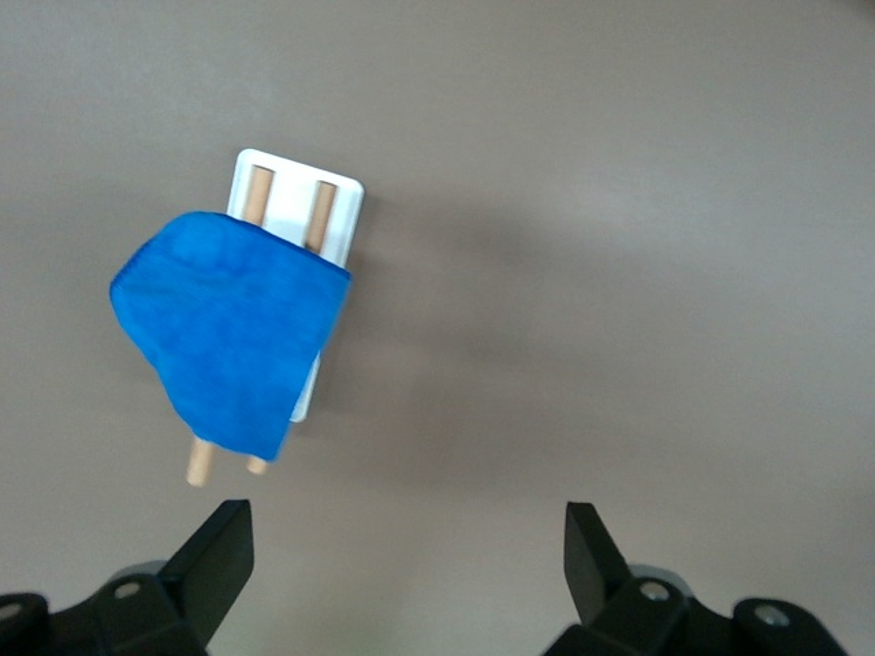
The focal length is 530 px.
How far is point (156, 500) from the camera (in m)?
0.536
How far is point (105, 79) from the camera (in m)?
0.414
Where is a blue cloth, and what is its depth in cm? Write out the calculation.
Pixel: (229, 308)
Endpoints: (113, 281), (310, 368)
Apparent span = sqrt((310 - 113)^2 + (368 - 281)^2) = 215 px
Actual span ≈ 13.5 cm
Depth = focal length * actual span / apparent span = 530 * 13.5 / 215 = 33.3 cm
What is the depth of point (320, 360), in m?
0.520
